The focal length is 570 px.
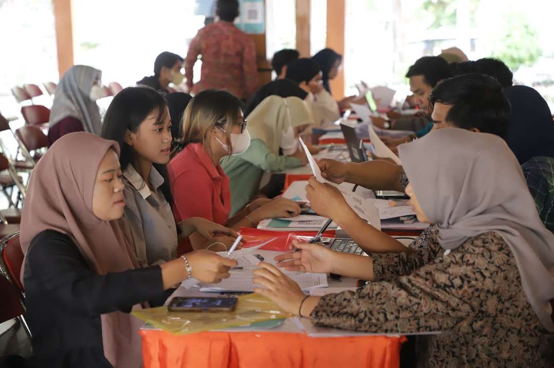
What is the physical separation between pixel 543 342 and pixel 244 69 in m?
4.39

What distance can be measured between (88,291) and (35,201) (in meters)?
0.29

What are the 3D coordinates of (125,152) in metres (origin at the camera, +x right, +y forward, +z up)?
(-0.49, 1.86, 0.10)

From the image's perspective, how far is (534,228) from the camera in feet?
4.07

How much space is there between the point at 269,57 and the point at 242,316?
552 centimetres

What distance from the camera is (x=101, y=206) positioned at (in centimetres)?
142

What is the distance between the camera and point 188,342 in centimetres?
125

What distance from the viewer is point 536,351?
1.32 meters

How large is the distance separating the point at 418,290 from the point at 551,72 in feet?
25.7

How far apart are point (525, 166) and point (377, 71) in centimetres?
677

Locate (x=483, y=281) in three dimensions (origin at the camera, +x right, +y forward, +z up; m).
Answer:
(0.43, 1.19, -0.20)

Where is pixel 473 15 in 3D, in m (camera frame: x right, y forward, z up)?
(2.75, 7.98, 2.36)

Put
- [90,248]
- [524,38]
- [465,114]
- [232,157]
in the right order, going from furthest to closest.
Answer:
[524,38]
[232,157]
[465,114]
[90,248]

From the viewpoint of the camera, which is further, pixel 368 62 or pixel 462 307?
pixel 368 62

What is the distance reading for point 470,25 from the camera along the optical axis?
26.3 ft

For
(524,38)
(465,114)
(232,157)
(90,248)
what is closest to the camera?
(90,248)

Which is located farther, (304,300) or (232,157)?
(232,157)

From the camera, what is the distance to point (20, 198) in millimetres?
4414

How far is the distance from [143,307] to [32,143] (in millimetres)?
3013

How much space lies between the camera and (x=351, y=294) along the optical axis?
1.26m

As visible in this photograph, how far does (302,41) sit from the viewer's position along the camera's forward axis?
750cm

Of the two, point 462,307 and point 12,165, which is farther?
point 12,165

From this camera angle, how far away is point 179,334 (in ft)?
3.96
